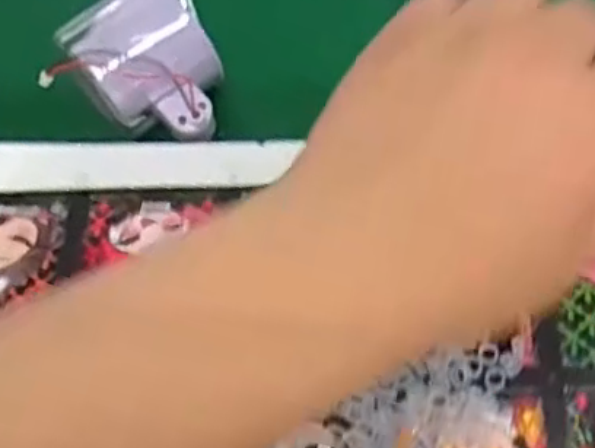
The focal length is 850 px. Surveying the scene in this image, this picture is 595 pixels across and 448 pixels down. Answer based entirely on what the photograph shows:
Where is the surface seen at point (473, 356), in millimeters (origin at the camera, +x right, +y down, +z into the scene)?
(70, 53, 330)

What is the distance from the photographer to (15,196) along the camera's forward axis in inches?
15.80

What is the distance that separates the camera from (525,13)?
0.228 m

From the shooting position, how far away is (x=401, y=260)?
197 mm

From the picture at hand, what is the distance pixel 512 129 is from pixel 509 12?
0.043 meters

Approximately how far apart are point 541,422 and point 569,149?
0.150m

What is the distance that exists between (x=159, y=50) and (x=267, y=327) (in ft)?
0.773

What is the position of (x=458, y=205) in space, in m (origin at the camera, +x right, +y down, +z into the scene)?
(0.038, -0.005, 0.199)

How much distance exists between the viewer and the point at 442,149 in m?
0.200

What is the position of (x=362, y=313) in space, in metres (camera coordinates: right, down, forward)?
(0.015, 0.020, 0.194)

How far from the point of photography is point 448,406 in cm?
32.1

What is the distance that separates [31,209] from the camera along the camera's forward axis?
15.66 inches

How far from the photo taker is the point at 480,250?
203 mm

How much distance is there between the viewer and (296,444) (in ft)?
1.072

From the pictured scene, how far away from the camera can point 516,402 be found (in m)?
0.321

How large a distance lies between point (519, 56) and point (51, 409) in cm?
13.5
